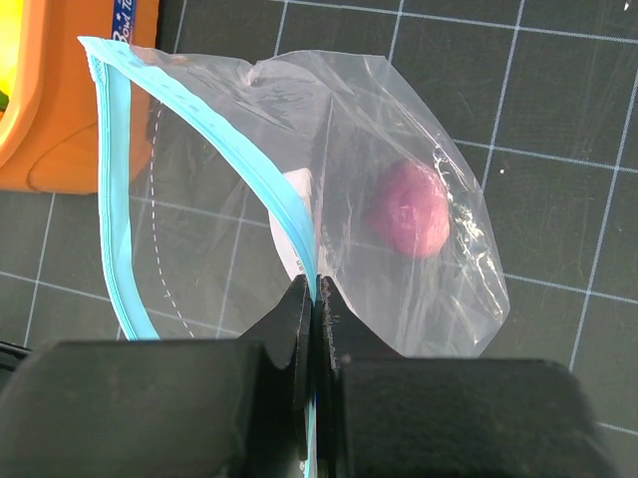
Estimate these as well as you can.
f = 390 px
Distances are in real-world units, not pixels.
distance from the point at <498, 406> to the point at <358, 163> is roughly thirty-three centimetres
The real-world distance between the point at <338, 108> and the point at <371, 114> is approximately three centimetres.
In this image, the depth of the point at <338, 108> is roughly thirty-five centimetres.
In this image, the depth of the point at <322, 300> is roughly eleven centimetres.
